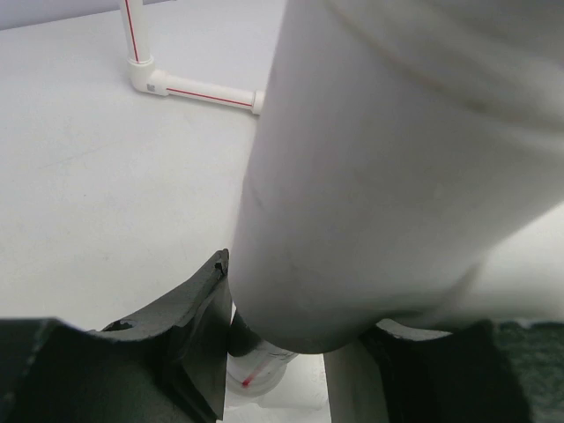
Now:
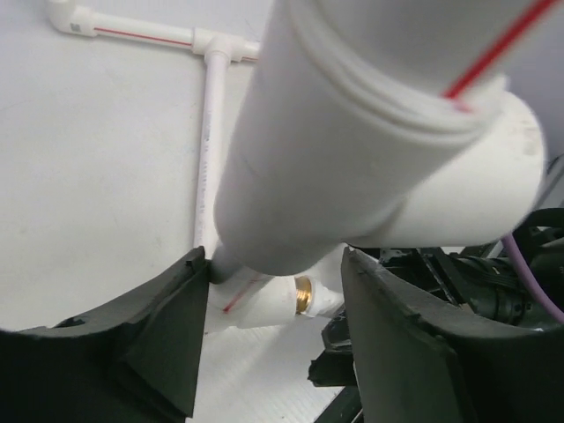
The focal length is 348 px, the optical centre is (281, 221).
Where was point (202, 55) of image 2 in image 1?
[258, 115]
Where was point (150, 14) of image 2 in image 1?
[216, 76]
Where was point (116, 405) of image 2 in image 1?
on the gripper
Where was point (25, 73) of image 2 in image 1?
[105, 127]
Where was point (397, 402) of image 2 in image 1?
on the gripper
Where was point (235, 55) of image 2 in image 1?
hidden
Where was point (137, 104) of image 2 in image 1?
[198, 158]
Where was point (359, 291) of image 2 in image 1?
on the gripper
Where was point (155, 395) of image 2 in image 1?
on the gripper
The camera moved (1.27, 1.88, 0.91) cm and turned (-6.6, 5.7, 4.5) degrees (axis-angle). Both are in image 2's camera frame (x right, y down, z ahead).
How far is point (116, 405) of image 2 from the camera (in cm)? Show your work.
Same point in image 1: it moves with the camera, so can't triangulate
Depth ≈ 7.0 cm
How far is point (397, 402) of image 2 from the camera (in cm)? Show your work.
Same point in image 1: it moves with the camera, so can't triangulate
Depth ≈ 8.8 cm
